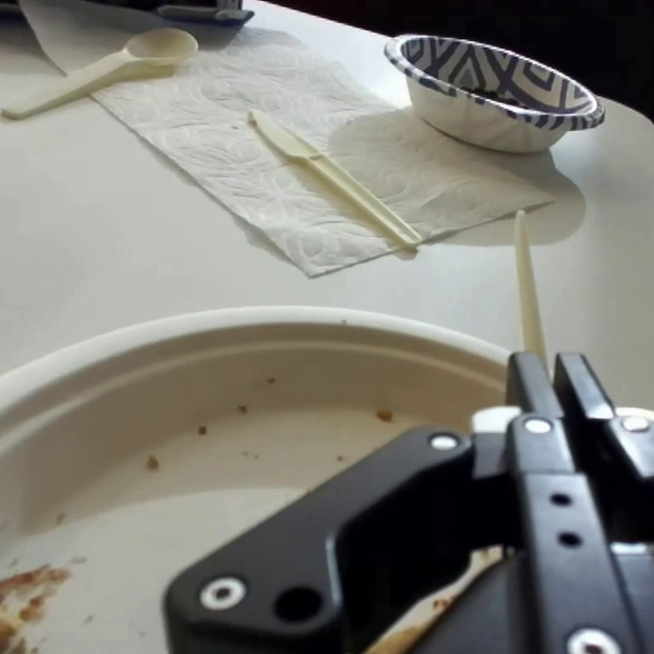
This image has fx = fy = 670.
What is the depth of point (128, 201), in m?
0.271
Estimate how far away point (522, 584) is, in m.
0.082
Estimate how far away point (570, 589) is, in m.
0.077
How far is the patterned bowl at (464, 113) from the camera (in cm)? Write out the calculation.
Real size ≈ 12.5 cm
Edges: (400, 72), (596, 127)
Size in pixels = √((596 - 400)² + (127 - 72)²) = 204 px
Distance from the camera = focal length · real size / size in pixels = 670 · 12.5 / 204 = 41.1 cm
